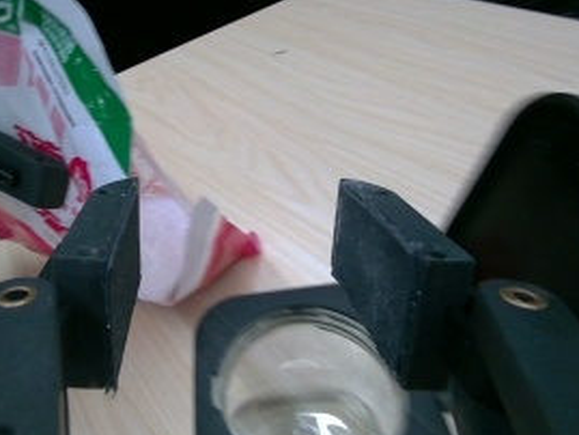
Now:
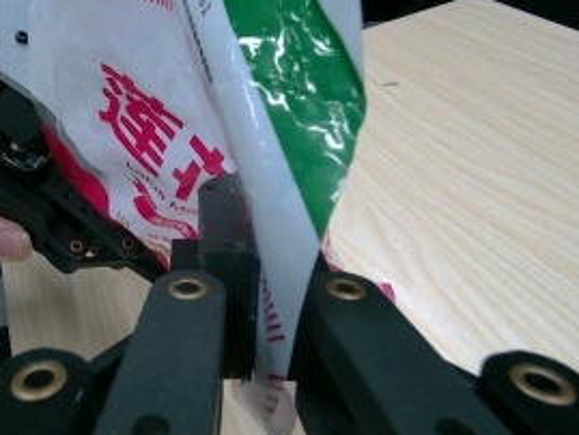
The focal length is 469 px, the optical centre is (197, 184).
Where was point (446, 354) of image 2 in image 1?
hidden
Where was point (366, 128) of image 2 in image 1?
[262, 89]
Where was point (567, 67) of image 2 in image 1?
[423, 19]
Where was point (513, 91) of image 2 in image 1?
[382, 43]
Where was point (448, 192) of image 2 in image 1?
[336, 127]
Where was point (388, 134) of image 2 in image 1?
[281, 91]
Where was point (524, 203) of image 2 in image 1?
[397, 124]
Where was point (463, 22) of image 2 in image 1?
out of view
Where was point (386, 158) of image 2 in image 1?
[281, 110]
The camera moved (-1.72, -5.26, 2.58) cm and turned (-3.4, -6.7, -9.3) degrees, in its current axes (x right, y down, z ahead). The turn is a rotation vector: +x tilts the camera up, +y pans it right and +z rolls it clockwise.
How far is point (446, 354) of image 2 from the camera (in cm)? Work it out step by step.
Match in image 1: hidden, so can't triangulate
Depth by eye: about 25.3 cm
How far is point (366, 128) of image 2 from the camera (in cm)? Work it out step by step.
Match in image 1: (262, 89)
Lens distortion: small
Without the rotation = (262, 89) rotated by (3.4, 6.7, 9.3) degrees = (338, 74)
Parallax in y = 74 - 128 = -54 px
Pixels from centre = 74 - 184 = -110 px
Depth = (focal length * move down - pixels from centre * move ahead) / parallax = (469 * (-5.26) - (-110) * 2.58) / (-54) = (-2466.94 - (-283.8)) / (-54) = -2183.14 / (-54) = 40.4 cm
